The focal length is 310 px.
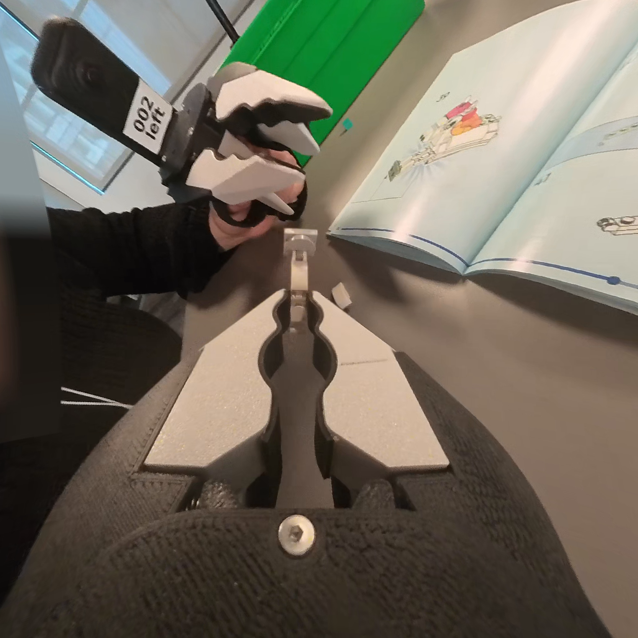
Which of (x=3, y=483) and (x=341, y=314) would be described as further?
(x=3, y=483)

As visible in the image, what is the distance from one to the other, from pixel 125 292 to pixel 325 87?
13.45 inches

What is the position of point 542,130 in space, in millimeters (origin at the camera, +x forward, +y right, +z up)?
(171, 117, 99)

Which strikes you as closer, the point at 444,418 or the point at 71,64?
the point at 444,418

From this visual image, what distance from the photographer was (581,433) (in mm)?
115

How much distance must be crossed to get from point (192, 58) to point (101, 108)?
285.6cm

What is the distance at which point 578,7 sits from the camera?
186mm

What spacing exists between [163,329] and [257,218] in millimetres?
207

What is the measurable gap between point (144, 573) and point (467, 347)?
5.75 inches

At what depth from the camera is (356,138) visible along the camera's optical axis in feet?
1.012

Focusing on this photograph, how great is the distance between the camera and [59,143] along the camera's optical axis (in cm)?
241.3

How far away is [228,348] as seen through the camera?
3.76 inches

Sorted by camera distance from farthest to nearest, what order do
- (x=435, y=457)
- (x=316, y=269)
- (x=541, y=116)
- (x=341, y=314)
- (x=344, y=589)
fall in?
(x=316, y=269), (x=541, y=116), (x=341, y=314), (x=435, y=457), (x=344, y=589)

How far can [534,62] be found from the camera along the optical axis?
0.613 feet

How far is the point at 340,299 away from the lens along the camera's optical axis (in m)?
0.204

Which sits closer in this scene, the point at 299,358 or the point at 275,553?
the point at 275,553

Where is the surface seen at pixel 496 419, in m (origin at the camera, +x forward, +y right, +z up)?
(0.131, 0.072, -0.041)

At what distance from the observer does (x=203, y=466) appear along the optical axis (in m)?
0.062

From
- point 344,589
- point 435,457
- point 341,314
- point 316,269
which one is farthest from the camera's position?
point 316,269

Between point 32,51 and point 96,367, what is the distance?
3.163 m

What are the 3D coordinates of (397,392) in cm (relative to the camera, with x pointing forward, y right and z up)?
(8.3, 2.0, -1.9)

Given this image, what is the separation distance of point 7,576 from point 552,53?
1.417 ft

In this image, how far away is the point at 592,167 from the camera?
13.9 centimetres
